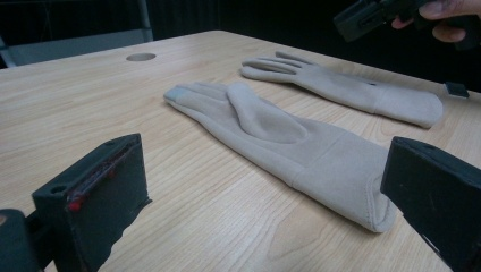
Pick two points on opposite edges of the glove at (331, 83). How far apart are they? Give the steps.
Real size ≈ 25.8 cm
Edge pixels: (245, 60), (441, 114)
Size in pixels = sqrt((441 - 245)^2 + (114 - 60)^2) = 203 px
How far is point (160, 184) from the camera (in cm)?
18.0
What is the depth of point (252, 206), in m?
0.164
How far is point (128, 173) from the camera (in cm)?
8.1
